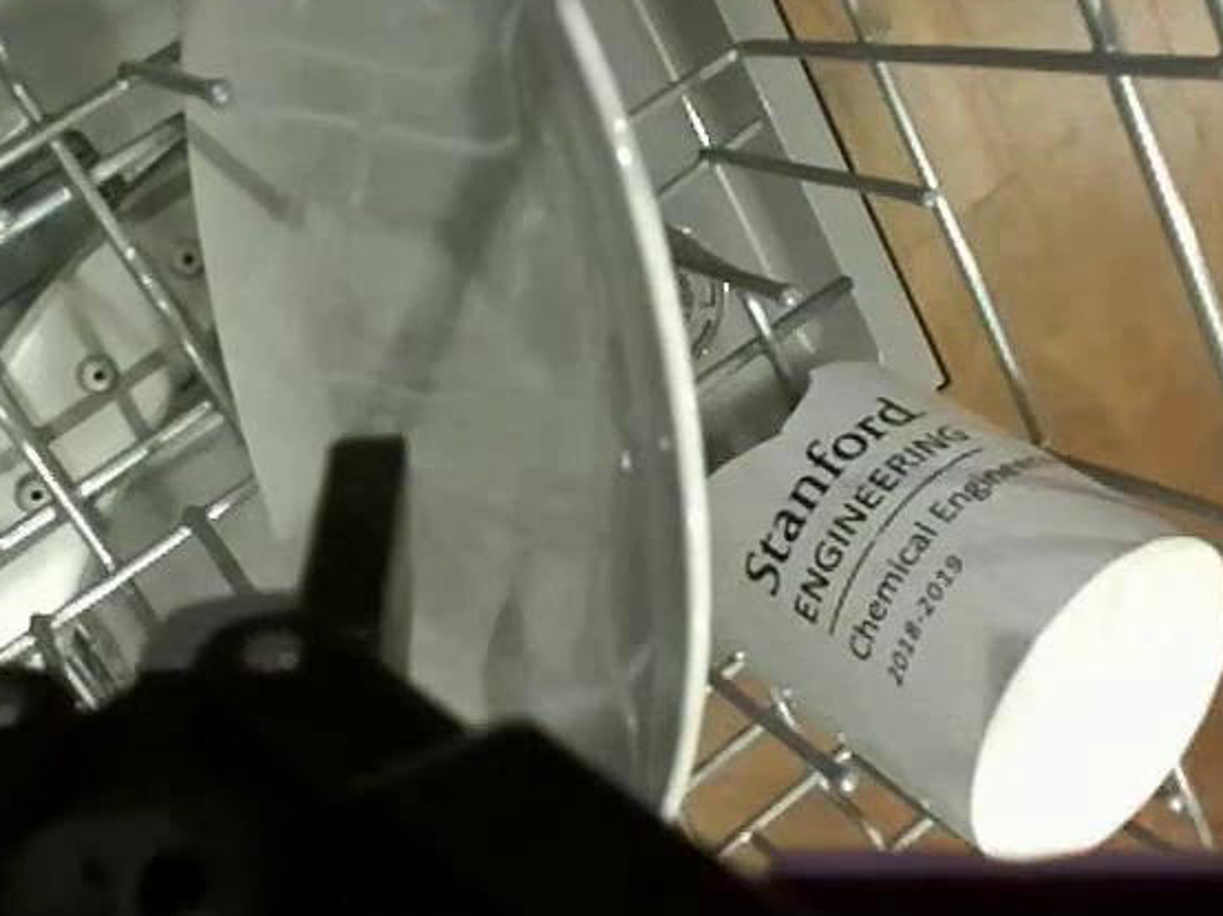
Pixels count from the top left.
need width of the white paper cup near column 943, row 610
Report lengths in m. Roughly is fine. 0.08
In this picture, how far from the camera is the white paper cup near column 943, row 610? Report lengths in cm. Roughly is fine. 33
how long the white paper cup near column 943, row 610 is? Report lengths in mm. 113
